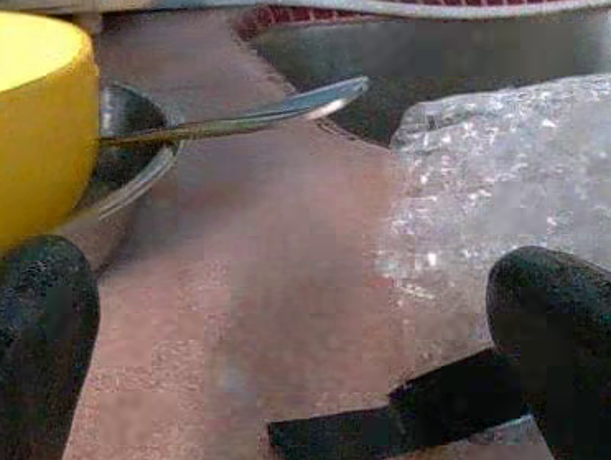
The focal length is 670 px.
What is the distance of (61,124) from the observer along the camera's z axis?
15.5 cm

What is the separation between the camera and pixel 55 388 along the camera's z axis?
8.0cm

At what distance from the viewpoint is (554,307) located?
87mm

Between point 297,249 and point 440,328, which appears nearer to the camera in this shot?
point 440,328

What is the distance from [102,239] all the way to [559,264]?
114mm

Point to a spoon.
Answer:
[242,116]

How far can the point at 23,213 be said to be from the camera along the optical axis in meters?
0.147

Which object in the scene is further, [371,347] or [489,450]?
[371,347]

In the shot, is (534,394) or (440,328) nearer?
(534,394)

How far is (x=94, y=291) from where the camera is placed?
0.321ft

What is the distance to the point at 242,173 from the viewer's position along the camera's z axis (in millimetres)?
245

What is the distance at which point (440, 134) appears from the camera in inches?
6.71

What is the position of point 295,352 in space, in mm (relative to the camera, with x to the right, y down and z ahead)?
(-2, 28, 155)

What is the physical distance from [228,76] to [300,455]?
0.268 m

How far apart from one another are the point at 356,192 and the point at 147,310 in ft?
0.301

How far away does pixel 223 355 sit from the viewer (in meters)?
0.154

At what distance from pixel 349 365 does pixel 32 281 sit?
0.086 m

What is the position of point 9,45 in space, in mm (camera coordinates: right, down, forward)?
(-89, -55, 198)
